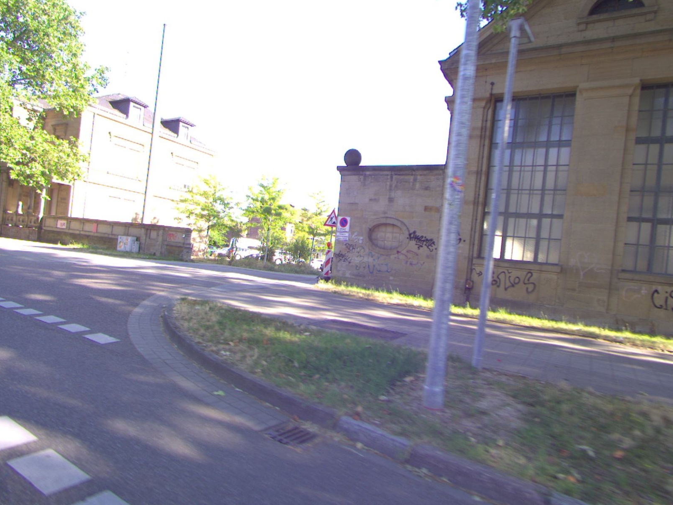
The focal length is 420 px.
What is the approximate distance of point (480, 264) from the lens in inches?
528

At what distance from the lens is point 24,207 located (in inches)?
1276

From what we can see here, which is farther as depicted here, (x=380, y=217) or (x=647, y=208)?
(x=380, y=217)

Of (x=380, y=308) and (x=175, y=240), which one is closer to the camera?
(x=380, y=308)

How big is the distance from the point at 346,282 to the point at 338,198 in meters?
3.22

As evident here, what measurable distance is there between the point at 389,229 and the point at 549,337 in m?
7.93

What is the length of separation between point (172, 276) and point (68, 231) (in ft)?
58.5

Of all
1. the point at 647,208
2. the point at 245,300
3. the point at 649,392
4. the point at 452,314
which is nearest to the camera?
the point at 452,314

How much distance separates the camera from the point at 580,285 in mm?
11822

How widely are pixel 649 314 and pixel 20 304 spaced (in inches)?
570

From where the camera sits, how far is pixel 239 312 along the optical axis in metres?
8.09

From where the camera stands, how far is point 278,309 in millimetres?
9200

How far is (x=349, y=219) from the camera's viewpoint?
53.6 feet

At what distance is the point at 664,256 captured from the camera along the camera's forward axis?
11.1m

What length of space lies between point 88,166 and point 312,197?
16.2m

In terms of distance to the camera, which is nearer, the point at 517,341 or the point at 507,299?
the point at 517,341

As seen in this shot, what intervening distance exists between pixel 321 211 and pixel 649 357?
26.5 meters

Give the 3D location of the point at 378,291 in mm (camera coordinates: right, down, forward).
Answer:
(1511, 1336, 14602)

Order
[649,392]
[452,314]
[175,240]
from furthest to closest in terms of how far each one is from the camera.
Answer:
[175,240] > [649,392] > [452,314]

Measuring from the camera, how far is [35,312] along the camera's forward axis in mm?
6984

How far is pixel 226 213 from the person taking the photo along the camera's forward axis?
32.2 m

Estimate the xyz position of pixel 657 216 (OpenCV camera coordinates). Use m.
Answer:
(9.06, -0.97, 11.30)

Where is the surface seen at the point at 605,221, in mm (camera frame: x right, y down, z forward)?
(7768, -851, 11639)
